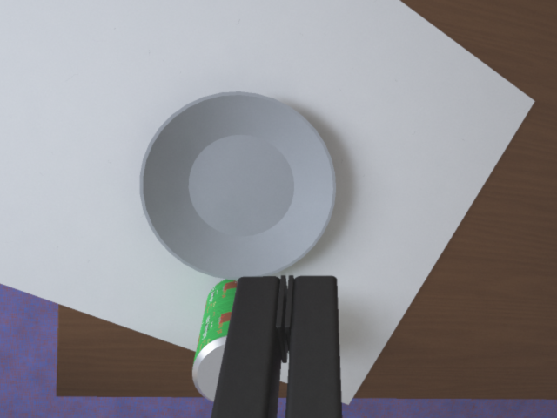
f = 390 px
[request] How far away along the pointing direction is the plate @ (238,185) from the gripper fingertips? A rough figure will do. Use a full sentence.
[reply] The forward distance from the fingertips along the tool axis to the plate is 25 cm.
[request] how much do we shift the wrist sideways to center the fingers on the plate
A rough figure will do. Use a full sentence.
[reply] To be in line with the plate, the fingertips should slide 8 cm to the left.
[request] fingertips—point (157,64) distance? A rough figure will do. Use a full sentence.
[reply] The distance separating point (157,64) from the fingertips is 33 cm.
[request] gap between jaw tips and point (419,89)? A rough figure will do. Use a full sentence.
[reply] From the end effector fingertips to point (419,89) it is 36 cm.
